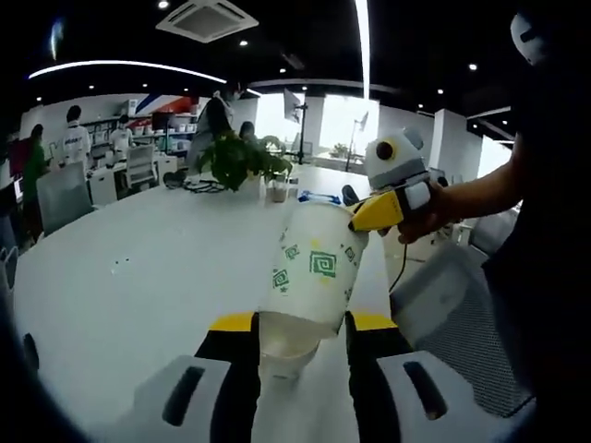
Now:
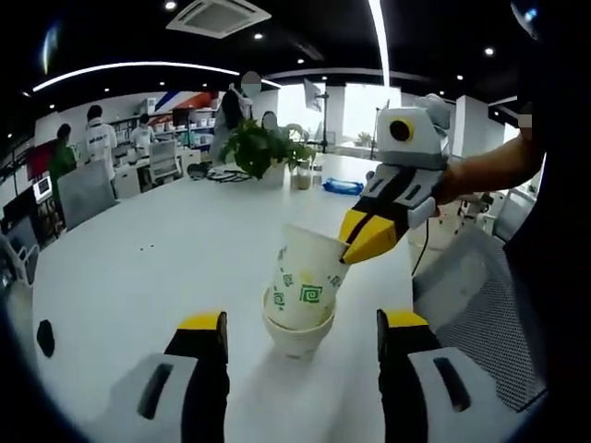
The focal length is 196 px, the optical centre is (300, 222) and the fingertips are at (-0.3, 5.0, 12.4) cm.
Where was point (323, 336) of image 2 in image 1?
[309, 360]
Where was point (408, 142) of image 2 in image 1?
[391, 160]
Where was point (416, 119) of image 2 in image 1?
[398, 140]
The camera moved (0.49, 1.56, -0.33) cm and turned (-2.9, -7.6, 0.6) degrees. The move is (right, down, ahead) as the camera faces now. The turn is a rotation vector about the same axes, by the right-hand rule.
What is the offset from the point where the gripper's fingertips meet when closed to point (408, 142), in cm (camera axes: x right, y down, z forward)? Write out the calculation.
In image 1: (391, 160)
Lens distortion: too large to triangulate
Estimated depth: about 16.4 cm
Right of the camera: about 10.8 cm
Down from the camera: about -8.0 cm
From the fingertips = (right, down, depth) - fingertips = (10.8, -8.0, 16.4) - (-0.3, 5.0, 12.4) = (11.1, -13.0, 4.0) cm
Is that point where the fingertips would close? no
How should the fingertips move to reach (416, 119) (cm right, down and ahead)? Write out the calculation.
In image 1: (398, 140)
Lens distortion: too large to triangulate
Estimated depth: about 14.5 cm
Right of the camera: about 11.0 cm
Down from the camera: about -9.8 cm
From the fingertips = (right, down, depth) - fingertips = (11.0, -9.8, 14.5) - (-0.3, 5.0, 12.4) = (11.3, -14.8, 2.1) cm
Is that point where the fingertips would close? no
